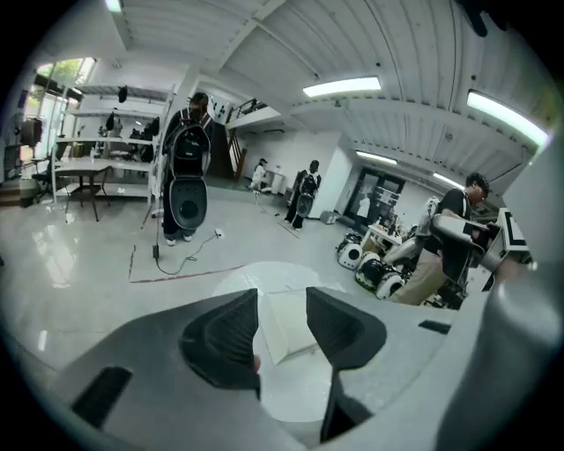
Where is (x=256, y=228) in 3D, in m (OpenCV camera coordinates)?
(-0.476, 0.072, 2.271)

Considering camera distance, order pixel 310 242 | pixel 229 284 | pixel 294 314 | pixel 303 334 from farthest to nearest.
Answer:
pixel 310 242
pixel 229 284
pixel 294 314
pixel 303 334

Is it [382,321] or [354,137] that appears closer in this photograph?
[382,321]

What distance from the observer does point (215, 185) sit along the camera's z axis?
308.2cm

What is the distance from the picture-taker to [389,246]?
7.115ft

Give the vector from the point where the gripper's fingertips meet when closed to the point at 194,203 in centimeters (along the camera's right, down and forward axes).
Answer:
(-77.4, -23.0, 90.4)

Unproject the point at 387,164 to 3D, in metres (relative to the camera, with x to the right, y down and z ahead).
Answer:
(3.662, -2.131, 3.766)

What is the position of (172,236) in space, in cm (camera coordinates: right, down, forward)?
(-118.3, 12.9, 117.3)

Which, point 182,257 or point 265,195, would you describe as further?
point 265,195

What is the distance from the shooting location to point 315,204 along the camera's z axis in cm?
387.0

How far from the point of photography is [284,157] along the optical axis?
14.490 feet

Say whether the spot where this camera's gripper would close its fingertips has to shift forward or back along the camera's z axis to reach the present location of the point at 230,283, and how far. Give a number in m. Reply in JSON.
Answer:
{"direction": "forward", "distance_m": 0.236}

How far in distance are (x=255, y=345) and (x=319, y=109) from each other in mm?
3664

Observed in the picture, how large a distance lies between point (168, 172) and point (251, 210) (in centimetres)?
215.2

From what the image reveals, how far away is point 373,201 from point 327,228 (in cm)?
267.2

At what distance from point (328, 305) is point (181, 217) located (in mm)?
1258

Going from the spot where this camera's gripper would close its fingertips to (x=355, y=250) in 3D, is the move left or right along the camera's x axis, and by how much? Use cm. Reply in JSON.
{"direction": "right", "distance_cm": 112.9}

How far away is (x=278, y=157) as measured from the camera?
14.978 feet

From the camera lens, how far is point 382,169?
417.7 centimetres

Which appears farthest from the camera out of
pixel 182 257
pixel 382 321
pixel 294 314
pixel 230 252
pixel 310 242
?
pixel 310 242

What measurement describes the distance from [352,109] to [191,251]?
3463mm

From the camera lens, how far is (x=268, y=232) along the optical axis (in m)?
2.32

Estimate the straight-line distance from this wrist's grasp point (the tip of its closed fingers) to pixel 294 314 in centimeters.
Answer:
21.0

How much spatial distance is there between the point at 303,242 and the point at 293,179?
2571 mm

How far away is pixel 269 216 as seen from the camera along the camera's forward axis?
306.5 cm

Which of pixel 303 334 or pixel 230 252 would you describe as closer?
pixel 303 334

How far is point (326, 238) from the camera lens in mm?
3005
